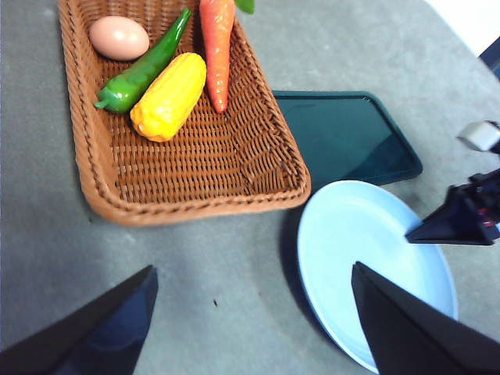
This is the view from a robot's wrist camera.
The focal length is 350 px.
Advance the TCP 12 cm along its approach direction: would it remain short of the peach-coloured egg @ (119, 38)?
Yes.

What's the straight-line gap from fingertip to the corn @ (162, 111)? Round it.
23 cm.

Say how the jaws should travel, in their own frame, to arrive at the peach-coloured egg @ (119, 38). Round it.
Left: 14 cm, up: 9 cm, forward: 29 cm.

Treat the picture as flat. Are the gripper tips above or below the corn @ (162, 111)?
Below.

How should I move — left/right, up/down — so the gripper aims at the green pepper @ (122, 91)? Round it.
Left: 12 cm, up: 4 cm.

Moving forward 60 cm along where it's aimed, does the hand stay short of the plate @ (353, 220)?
No.

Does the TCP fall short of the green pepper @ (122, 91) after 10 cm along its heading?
Yes.

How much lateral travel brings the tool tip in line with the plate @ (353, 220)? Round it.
Right: 11 cm.

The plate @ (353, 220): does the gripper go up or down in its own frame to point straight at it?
Down.

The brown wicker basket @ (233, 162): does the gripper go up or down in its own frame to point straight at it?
Down.

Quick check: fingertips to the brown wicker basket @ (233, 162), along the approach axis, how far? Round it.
26 cm.

